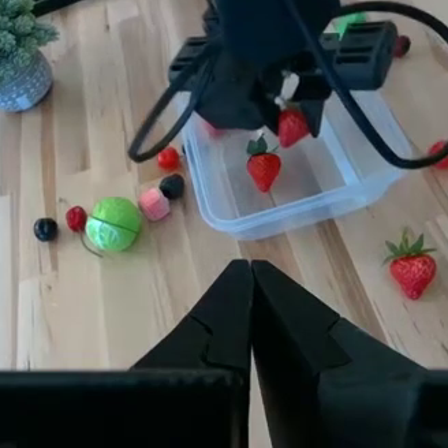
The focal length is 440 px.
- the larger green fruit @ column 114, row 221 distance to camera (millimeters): 404
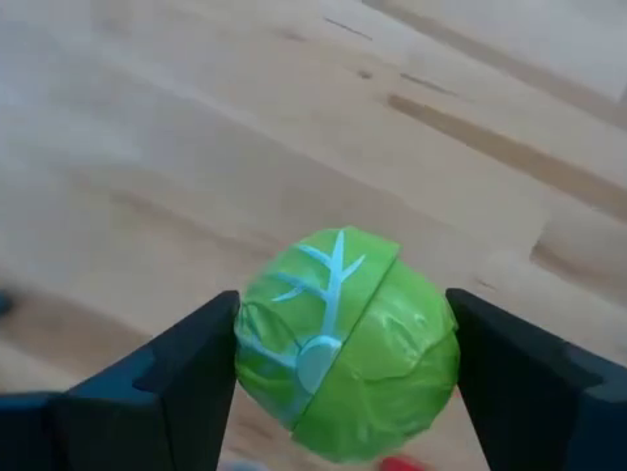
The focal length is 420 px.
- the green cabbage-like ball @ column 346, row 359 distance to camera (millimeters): 84
